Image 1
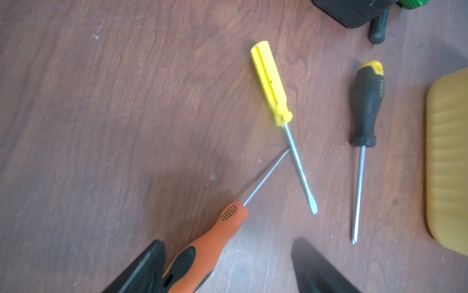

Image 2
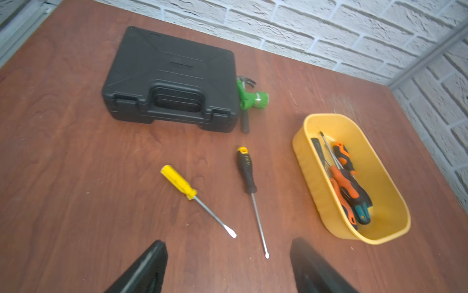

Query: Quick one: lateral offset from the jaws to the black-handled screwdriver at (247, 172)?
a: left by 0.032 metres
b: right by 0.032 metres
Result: b
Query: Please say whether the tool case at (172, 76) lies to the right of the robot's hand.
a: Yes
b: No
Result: b
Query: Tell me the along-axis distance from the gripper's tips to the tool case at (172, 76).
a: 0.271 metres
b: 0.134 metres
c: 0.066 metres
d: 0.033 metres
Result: a
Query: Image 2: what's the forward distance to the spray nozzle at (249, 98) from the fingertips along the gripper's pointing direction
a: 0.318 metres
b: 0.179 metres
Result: a
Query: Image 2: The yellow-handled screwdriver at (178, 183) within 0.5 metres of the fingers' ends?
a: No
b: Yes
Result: b
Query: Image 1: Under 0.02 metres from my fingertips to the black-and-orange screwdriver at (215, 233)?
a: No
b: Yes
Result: a
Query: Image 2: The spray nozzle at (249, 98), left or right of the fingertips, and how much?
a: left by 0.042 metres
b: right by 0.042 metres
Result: b
